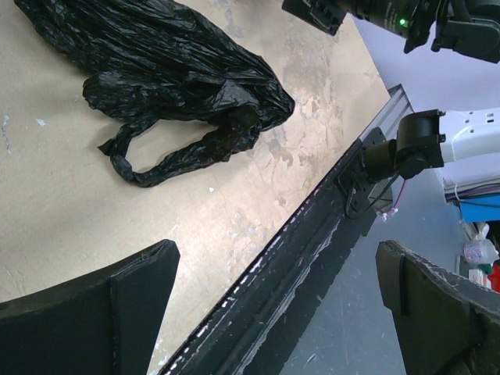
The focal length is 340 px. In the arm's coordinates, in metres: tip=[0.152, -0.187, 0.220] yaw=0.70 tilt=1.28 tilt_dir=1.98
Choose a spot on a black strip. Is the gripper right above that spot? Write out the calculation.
Black strip: at (230, 343)
Going straight down, the gripper lands at: (121, 276)
Offset right in the image ~ 0.119 m
Offset up in the image ~ -0.060 m
Image right, in the arm's axes = (cos(yaw), sin(yaw)) = (cos(0.70), sin(0.70)) = (0.765, 0.644)
Image up, in the arm's axes = (-sin(yaw), cos(yaw)) = (-0.644, 0.765)
Move = offset right * image right + offset up * image up = 0.119 * (0.765, 0.644) + (-0.060) * (-0.644, 0.765) = (0.130, 0.031) m
New position = tip + move = (0.152, -0.187) + (0.130, 0.031) = (0.282, -0.156) m
Distance to move = sqrt(0.130**2 + 0.031**2) = 0.134 m
Lined up (within 0.02 m)? 0.134 >= 0.02, so no
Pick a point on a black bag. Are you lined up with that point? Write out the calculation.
Black bag: at (175, 73)
Going straight down, the gripper lands at: (121, 276)
Offset right in the image ~ -0.002 m
Offset up in the image ~ 0.178 m
Image right, in the arm's axes = (cos(yaw), sin(yaw)) = (cos(0.70), sin(0.70)) = (0.765, 0.644)
Image up, in the arm's axes = (-sin(yaw), cos(yaw)) = (-0.644, 0.765)
Move = offset right * image right + offset up * image up = -0.002 * (0.765, 0.644) + 0.178 * (-0.644, 0.765) = (-0.116, 0.135) m
New position = tip + move = (0.152, -0.187) + (-0.116, 0.135) = (0.036, -0.052) m
Distance to move = sqrt((-0.116)**2 + 0.135**2) = 0.178 m
Lined up (within 0.02 m)? 0.178 >= 0.02, so no
